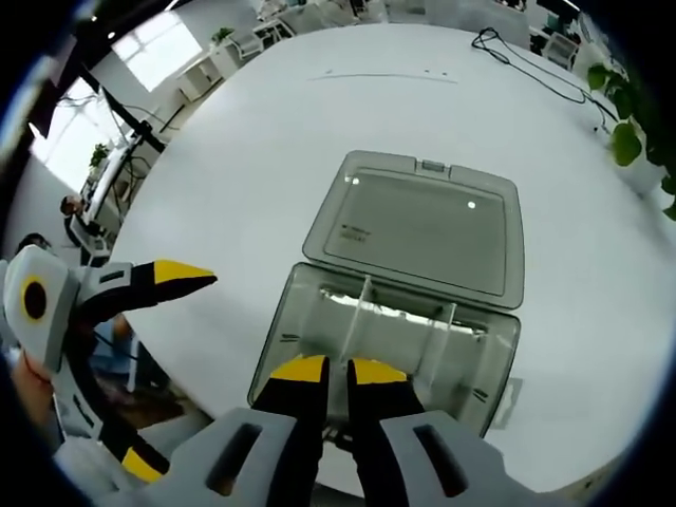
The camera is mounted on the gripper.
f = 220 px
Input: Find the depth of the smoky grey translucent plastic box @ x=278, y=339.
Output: The camera is 14.9 cm from the smoky grey translucent plastic box @ x=278, y=339.
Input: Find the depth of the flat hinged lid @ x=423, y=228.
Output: The camera is 16.4 cm from the flat hinged lid @ x=423, y=228.
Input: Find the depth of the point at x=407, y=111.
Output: The camera is 24.7 cm from the point at x=407, y=111.
